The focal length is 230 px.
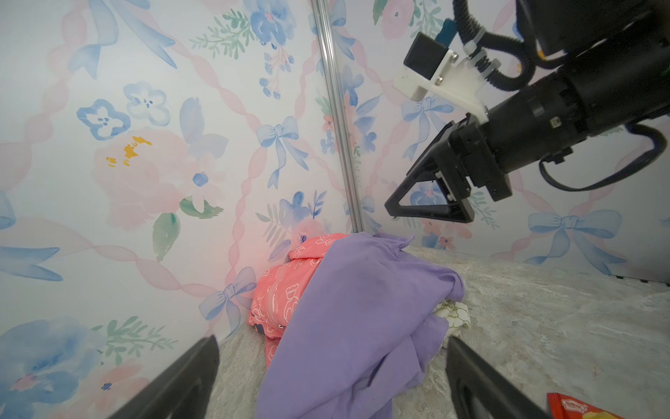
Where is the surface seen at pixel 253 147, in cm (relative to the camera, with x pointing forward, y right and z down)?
(59.5, -19.3, -16.0)

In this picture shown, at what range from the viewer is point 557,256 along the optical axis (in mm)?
558

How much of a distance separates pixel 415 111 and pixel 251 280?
61.5 centimetres

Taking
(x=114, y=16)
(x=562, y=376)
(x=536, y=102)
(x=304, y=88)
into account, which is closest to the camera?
(x=536, y=102)

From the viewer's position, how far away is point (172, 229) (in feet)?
1.55

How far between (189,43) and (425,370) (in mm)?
707

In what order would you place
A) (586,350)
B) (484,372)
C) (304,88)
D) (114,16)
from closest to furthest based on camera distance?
(484,372) < (586,350) < (114,16) < (304,88)

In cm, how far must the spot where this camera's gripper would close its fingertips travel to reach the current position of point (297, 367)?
25.4

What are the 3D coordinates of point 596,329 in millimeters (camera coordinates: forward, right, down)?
(373, 426, 170)

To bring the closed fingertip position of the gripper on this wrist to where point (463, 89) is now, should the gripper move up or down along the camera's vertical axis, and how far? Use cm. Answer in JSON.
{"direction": "up", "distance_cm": 15.5}

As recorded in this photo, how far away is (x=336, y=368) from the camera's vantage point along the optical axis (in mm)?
308

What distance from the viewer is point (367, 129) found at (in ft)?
2.52

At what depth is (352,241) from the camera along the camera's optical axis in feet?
1.63

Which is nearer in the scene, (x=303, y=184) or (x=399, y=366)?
(x=399, y=366)

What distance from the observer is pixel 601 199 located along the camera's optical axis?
1.574 feet

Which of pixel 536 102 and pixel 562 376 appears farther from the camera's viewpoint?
pixel 562 376

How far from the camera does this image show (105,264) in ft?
1.31

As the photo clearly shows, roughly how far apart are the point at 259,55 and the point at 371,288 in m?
0.59

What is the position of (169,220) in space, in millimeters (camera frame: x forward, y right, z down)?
(467, -321, 10)

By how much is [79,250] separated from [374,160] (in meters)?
0.73

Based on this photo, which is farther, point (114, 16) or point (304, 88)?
point (304, 88)

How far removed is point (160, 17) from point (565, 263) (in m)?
1.00

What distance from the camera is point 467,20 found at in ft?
0.61

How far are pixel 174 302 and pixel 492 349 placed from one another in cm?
59.1

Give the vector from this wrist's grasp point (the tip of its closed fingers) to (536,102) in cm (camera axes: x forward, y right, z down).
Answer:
(8.6, 16.0, -13.2)

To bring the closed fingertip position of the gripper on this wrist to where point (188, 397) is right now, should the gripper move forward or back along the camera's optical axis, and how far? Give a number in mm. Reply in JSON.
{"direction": "back", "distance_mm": 18}

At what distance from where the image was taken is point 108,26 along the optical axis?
0.39 meters
